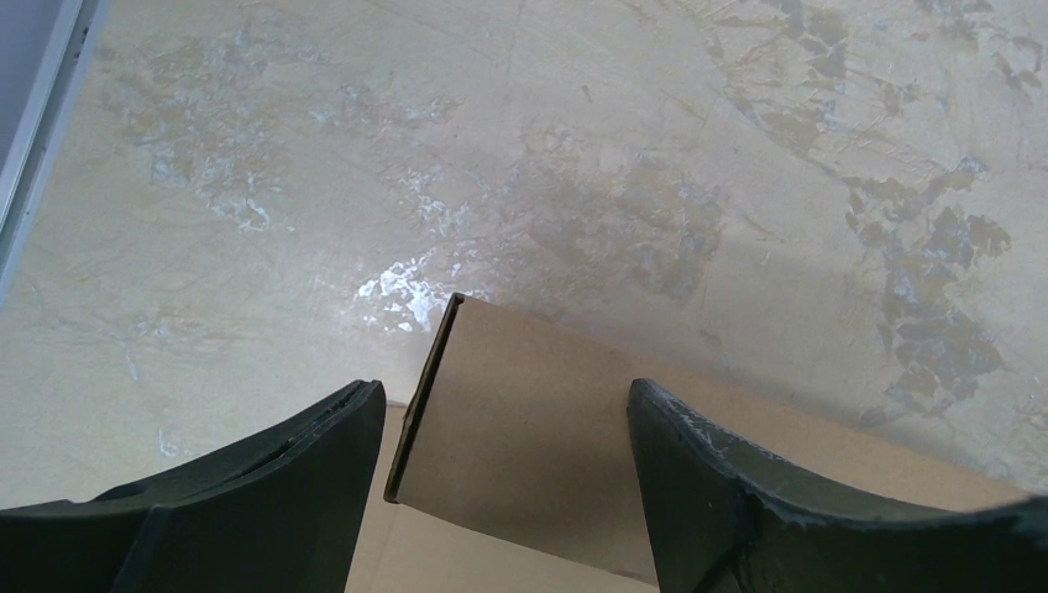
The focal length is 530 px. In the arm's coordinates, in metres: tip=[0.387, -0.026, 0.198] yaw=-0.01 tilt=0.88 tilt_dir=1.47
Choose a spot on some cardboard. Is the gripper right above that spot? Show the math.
Cardboard: pixel (514, 457)
Where the gripper would land: (503, 390)
Gap right in the image: about 0.002 m
Gap up in the image: about -0.019 m
Image right, in the arm's axes = (cos(yaw), sin(yaw)) = (cos(-0.01), sin(-0.01)) = (1.000, -0.010)
Image up, in the arm's axes = (-sin(yaw), cos(yaw)) = (0.010, 1.000)
Move = gap right * image right + gap up * image up = 0.002 * (1.000, -0.010) + (-0.019) * (0.010, 1.000) = (0.002, -0.019) m
Target = tip + move = (0.387, -0.026) + (0.002, -0.019) = (0.389, -0.045) m
Distance to move = sqrt(0.002^2 + (-0.019)^2) = 0.019 m
Lined up (within 0.02 m)? 0.019 < 0.02, so yes
